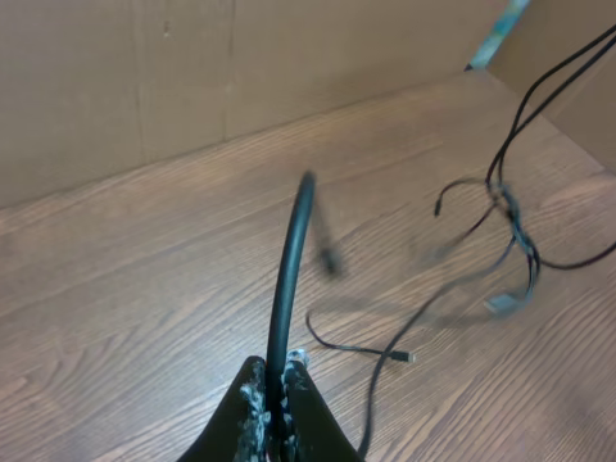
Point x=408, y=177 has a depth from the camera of 80.1cm.
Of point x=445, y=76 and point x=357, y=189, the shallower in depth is point x=357, y=189.
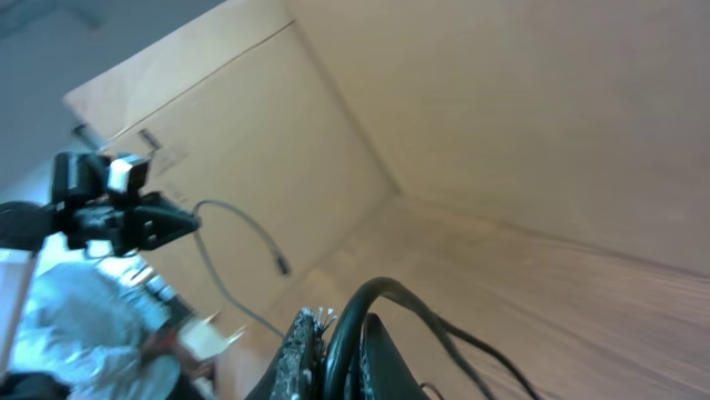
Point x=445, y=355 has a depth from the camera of 65.0cm.
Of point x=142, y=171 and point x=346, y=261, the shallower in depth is point x=142, y=171.
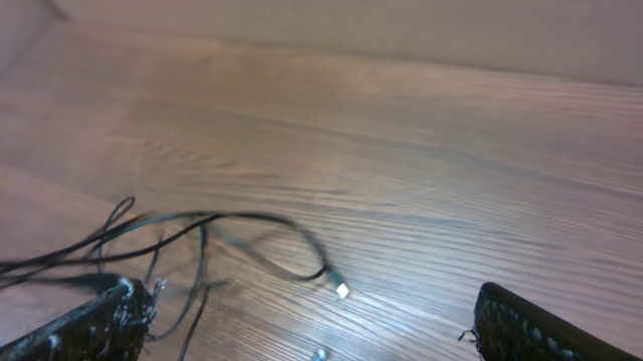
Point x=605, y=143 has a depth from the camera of 41.7cm.
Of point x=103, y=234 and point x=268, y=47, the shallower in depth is point x=103, y=234.
